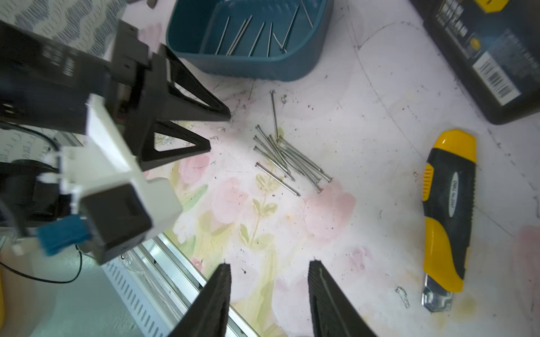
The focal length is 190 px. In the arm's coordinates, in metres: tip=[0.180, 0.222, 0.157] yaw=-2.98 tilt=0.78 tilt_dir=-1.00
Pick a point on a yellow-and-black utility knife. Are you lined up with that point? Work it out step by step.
Yellow-and-black utility knife: pixel (450, 166)
Spot straight below the gripper: (312, 239)
Error right in the picture ≈ 0.132 m
Error up in the picture ≈ 0.068 m
Picture right, in the arm's axes = (cos(yaw), sin(yaw)) = (cos(-2.98), sin(-2.98)) = (-0.987, -0.161)
Picture up, in the arm's axes = (-sin(yaw), cos(yaw)) = (0.161, -0.987)
Move = error right × picture right + error up × picture up = 0.132 × (-0.987, -0.161) + 0.068 × (0.161, -0.987) = (-0.119, -0.088) m
New position = tip + move = (0.180, 0.222) + (-0.119, -0.088) = (0.061, 0.134) m
Distance to move = √((-0.119)² + (-0.088)²) = 0.148 m
Lined up (within 0.02 m)? 0.148 ≥ 0.02, so no
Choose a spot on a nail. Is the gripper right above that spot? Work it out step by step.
Nail: pixel (257, 164)
Spot straight below the gripper: (312, 239)
Error right in the picture ≈ -0.072 m
Error up in the picture ≈ 0.091 m
Picture right, in the arm's axes = (cos(yaw), sin(yaw)) = (cos(-2.98), sin(-2.98)) = (-0.987, -0.161)
Picture up, in the arm's axes = (-sin(yaw), cos(yaw)) = (0.161, -0.987)
Move = error right × picture right + error up × picture up = -0.072 × (-0.987, -0.161) + 0.091 × (0.161, -0.987) = (0.086, -0.078) m
New position = tip + move = (0.180, 0.222) + (0.086, -0.078) = (0.266, 0.144) m
Distance to move = √(0.086² + (-0.078)²) = 0.116 m
Lined up (within 0.02 m)? 0.116 ≥ 0.02, so no
